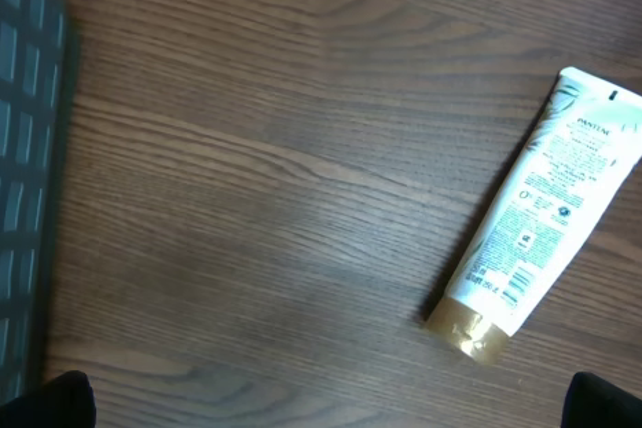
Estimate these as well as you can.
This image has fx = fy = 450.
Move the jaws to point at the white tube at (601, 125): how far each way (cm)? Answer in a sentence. The planar move that aligns the end effector with the white tube is 18.3 centimeters to the right and 1.2 centimeters up.
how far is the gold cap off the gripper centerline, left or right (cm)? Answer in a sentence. To be in line with the gold cap, the fingertips should slide 8.9 centimeters to the right.
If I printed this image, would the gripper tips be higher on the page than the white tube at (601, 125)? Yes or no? No.
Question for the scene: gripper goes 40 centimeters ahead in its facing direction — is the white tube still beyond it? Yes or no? no
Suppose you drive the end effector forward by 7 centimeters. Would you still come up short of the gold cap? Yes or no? yes
